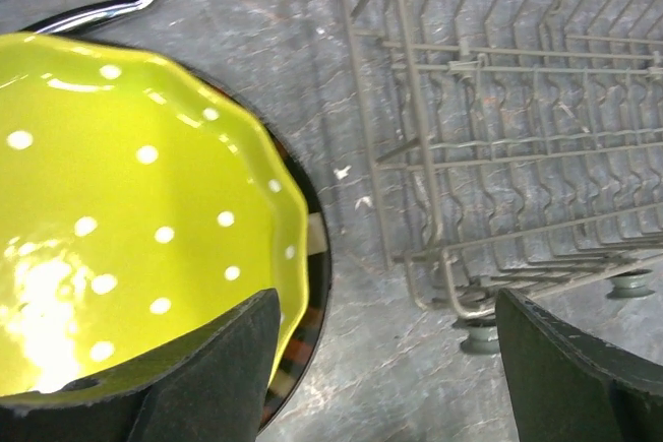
Hit the plate at [107, 213] sideways toward the nearest side edge of the frame. Which way is that, right or left?

Left

Trimming one side off the image so that the dish rack at [554, 163] stays in, which side goes, the left or right?

Left

